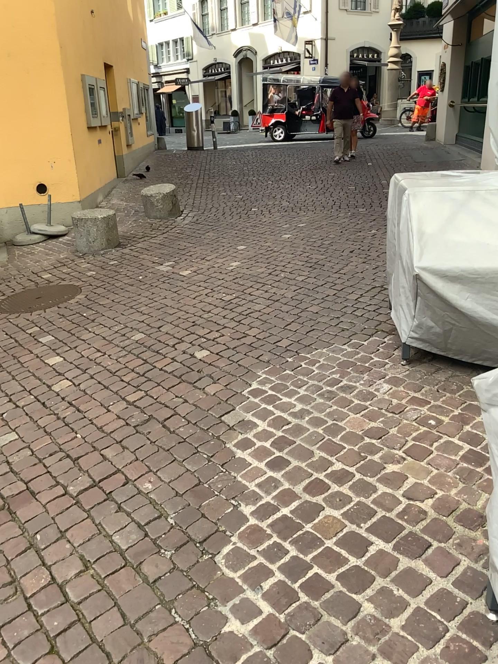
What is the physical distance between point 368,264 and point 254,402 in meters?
2.28

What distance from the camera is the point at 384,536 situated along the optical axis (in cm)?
190

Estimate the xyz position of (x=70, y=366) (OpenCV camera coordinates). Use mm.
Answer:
(-1142, 263, 3557)

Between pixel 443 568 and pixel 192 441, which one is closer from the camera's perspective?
pixel 443 568

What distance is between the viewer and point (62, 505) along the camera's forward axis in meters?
2.26

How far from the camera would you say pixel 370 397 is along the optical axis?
109 inches

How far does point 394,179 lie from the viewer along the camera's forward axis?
290 cm

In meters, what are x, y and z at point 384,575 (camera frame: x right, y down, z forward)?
(0.43, 0.79, 1.75)

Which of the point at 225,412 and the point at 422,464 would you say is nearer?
the point at 422,464

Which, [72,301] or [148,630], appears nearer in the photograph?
[148,630]

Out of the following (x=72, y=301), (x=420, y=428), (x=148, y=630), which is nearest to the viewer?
(x=148, y=630)

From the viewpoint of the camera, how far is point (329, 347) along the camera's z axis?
3.35 meters

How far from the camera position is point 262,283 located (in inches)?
183

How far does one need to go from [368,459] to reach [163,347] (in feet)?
5.73

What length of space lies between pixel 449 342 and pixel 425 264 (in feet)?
1.61

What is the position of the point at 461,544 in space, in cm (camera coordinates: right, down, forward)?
(71, 73, 183)

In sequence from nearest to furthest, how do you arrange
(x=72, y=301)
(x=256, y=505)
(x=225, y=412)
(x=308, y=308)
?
(x=256, y=505) → (x=225, y=412) → (x=308, y=308) → (x=72, y=301)

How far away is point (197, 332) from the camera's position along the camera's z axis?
12.5 feet

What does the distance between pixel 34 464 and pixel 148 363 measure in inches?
40.6

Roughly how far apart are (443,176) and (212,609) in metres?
2.34

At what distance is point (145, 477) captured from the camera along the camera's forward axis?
2.37m

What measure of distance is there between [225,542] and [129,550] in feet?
1.14

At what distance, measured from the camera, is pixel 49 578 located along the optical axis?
1.91 meters
